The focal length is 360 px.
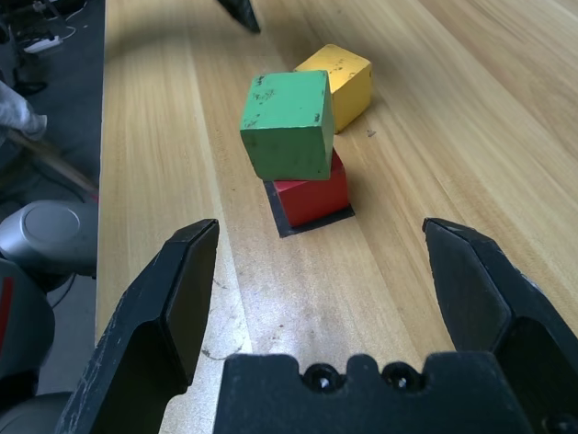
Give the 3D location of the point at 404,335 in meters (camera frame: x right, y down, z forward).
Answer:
(0.058, 0.059, 0.181)

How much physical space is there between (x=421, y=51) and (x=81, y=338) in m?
1.198

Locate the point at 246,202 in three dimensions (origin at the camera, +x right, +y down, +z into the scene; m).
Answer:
(-0.028, -0.010, 0.243)

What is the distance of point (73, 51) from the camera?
2061 millimetres

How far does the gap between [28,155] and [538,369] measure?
161.4 cm

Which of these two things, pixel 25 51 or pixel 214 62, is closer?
pixel 214 62

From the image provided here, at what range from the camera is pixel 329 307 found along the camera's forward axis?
0.196 meters

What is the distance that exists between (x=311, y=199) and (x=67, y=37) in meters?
2.627

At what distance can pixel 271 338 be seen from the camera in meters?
0.191

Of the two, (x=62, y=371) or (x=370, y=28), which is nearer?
(x=370, y=28)

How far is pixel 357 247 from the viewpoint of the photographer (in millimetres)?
212

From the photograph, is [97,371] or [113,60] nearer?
[97,371]

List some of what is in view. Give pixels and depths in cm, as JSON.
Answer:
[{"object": "red block", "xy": [311, 195], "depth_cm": 21.0}, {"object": "green block", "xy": [286, 123], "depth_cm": 17.0}, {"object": "yellow block", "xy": [343, 82], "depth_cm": 23.8}]

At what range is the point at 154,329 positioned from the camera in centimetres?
7.9

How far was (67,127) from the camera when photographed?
166.1 cm

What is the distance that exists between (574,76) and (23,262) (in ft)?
1.786

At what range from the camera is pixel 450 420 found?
0.175ft

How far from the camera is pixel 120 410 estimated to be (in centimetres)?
6.8
